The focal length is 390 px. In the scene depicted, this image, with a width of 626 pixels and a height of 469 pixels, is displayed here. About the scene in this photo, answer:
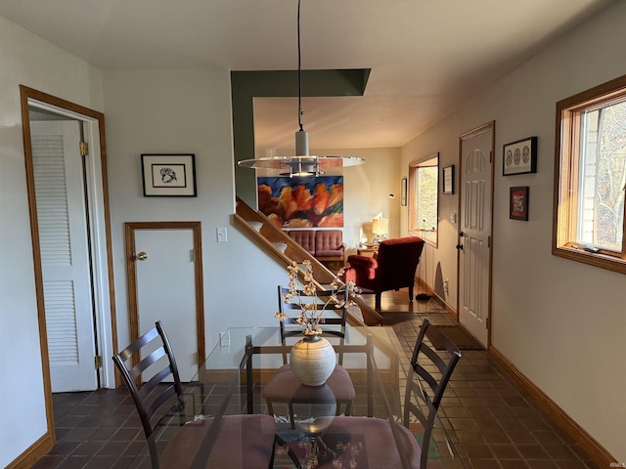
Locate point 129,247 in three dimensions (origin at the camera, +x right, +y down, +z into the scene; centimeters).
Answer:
(-139, 10, 293)

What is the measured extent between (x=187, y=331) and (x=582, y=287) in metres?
2.65

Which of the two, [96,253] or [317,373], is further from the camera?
[96,253]

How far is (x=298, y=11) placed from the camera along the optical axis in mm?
1858

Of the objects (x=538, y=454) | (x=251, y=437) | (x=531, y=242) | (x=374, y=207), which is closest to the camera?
(x=251, y=437)

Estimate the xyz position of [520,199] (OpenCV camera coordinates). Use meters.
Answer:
(1.53, -0.25, 2.83)

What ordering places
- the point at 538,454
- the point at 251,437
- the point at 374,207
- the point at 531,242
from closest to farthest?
the point at 251,437
the point at 538,454
the point at 531,242
the point at 374,207

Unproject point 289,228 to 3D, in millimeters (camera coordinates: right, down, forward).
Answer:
(-470, -125, 7566)

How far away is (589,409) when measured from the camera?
212cm

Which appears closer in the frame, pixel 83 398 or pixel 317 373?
pixel 317 373

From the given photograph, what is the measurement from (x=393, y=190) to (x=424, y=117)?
9.39 ft

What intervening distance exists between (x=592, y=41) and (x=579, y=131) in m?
0.49

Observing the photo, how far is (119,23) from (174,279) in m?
1.73

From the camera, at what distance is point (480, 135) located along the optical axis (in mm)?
3619

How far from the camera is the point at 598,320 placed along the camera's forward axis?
2.06 meters

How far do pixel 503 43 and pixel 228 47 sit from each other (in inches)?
66.3

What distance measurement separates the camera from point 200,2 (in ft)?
5.98

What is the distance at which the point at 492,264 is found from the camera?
336 cm

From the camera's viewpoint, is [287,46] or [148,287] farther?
[148,287]

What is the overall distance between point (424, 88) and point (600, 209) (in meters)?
1.71

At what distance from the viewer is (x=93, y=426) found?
2.46 metres

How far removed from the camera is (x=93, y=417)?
2.56 meters

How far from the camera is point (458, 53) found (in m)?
2.49
